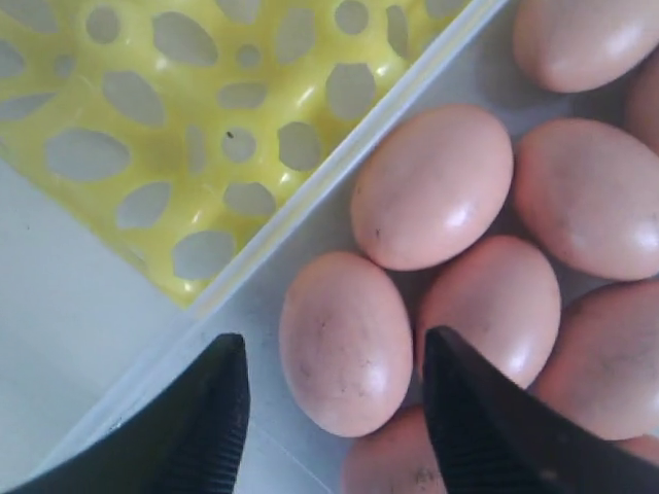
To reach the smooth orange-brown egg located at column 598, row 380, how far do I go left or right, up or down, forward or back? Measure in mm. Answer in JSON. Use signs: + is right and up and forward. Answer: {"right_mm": 79, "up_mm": -22, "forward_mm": 25}
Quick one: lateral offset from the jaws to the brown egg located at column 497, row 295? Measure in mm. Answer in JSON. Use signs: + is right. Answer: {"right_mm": 49}
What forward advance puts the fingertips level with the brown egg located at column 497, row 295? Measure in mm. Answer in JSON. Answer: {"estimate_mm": 33}
